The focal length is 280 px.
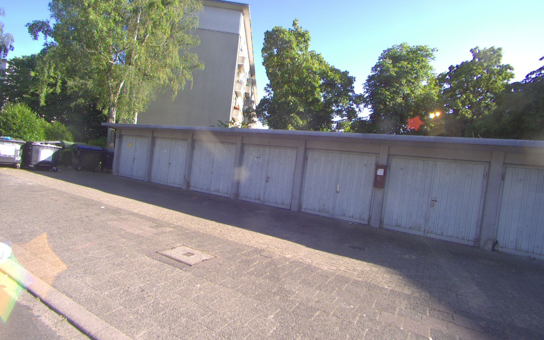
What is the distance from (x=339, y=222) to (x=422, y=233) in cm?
240

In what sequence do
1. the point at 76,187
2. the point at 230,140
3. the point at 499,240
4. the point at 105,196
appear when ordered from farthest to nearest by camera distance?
the point at 230,140, the point at 76,187, the point at 105,196, the point at 499,240

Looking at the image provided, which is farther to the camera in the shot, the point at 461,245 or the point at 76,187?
the point at 76,187

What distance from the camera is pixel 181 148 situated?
13461 mm

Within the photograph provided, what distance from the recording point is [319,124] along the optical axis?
53.8ft

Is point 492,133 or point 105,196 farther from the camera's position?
point 492,133

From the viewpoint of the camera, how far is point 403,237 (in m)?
7.96

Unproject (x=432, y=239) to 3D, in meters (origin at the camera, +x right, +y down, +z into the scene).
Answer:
(4.58, 1.72, 8.03)

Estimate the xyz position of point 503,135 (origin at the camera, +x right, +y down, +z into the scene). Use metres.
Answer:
(12.75, -2.27, 15.47)

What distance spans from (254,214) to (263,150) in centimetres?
304

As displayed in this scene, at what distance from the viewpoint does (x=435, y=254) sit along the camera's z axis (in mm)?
6565

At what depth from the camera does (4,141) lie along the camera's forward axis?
39.9 feet

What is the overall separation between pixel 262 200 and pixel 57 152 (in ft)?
34.7

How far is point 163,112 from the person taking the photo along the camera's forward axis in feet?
90.1

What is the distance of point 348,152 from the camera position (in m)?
9.50

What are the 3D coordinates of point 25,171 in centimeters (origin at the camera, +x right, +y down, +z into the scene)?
(-1130, -28, 1274)

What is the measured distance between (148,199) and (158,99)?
68.7 feet

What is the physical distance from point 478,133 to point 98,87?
25201mm

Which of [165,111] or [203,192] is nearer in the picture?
[203,192]

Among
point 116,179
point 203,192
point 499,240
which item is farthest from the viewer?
point 116,179

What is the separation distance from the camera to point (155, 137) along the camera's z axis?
14.4 meters

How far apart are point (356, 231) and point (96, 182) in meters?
11.1

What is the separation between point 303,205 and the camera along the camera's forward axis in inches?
403
